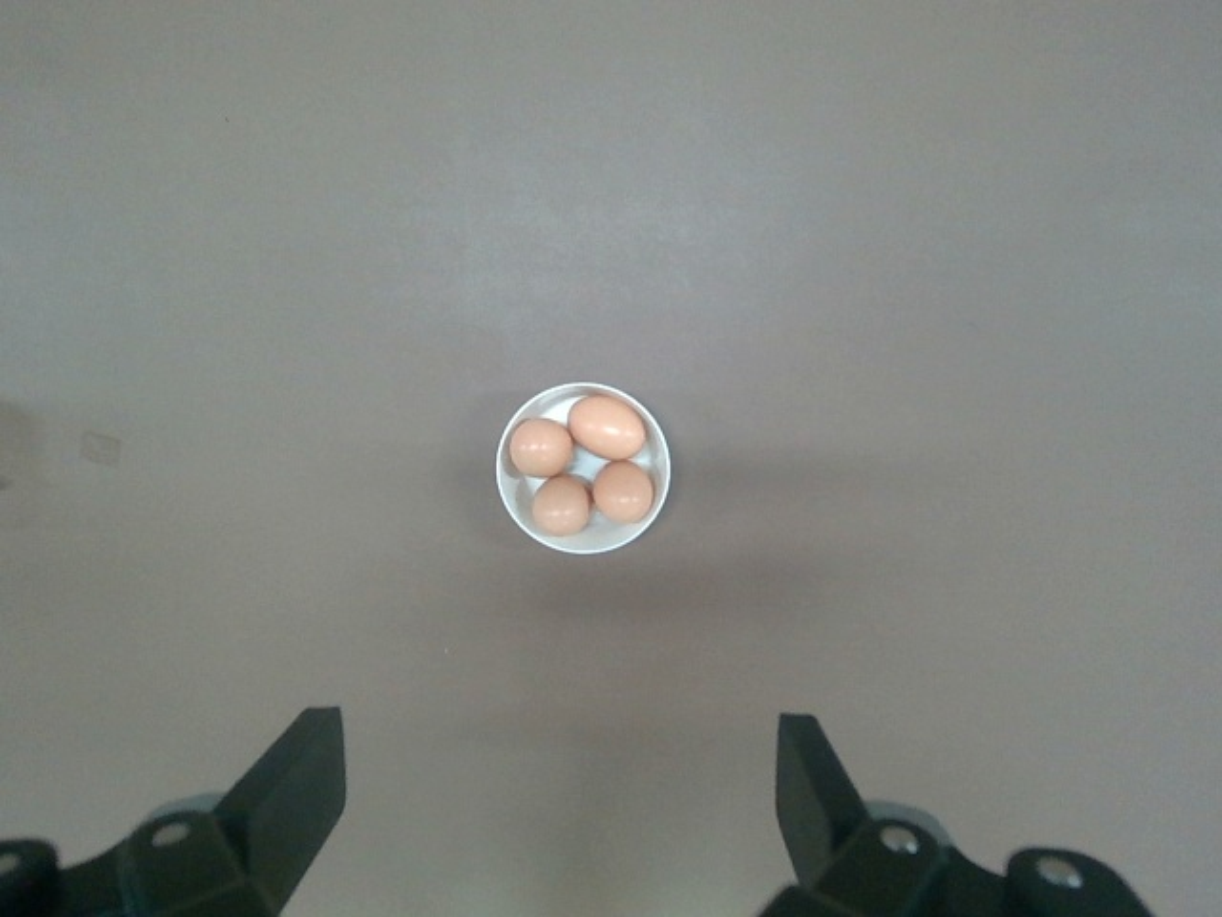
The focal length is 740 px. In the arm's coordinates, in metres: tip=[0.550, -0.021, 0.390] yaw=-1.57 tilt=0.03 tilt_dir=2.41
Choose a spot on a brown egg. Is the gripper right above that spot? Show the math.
Brown egg: pixel (621, 486)
Where the gripper would land: (605, 476)
Offset right in the picture ≈ 0.011 m
Offset up in the picture ≈ -0.006 m
Picture right, in the arm's axes = (cos(yaw), sin(yaw)) = (cos(-1.57), sin(-1.57)) = (0.001, -1.000)
Picture up, in the arm's axes = (-sin(yaw), cos(yaw)) = (1.000, 0.001)
Move = offset right × picture right + offset up × picture up = 0.011 × (0.001, -1.000) + (-0.006) × (1.000, 0.001) = (-0.006, -0.011) m
Goal = tip + move = (0.550, -0.021) + (-0.006, -0.011) = (0.544, -0.032) m
Distance to move = √((-0.006)² + (-0.011)²) = 0.013 m
Lined up (within 0.02 m)? 0.013 < 0.02, so yes
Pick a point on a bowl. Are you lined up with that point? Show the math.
Bowl: pixel (600, 535)
Where the gripper would land: (605, 476)
Offset right in the picture ≈ -0.005 m
Offset up in the picture ≈ -0.042 m
Picture right, in the arm's axes = (cos(yaw), sin(yaw)) = (cos(-1.57), sin(-1.57)) = (0.001, -1.000)
Picture up, in the arm's axes = (-sin(yaw), cos(yaw)) = (1.000, 0.001)
Move = offset right × picture right + offset up × picture up = -0.005 × (0.001, -1.000) + (-0.042) × (1.000, 0.001) = (-0.042, 0.005) m
Goal = tip + move = (0.550, -0.021) + (-0.042, 0.005) = (0.508, -0.016) m
Distance to move = √((-0.042)² + 0.005²) = 0.042 m
Lined up (within 0.02 m)? 0.042 ≥ 0.02, so no
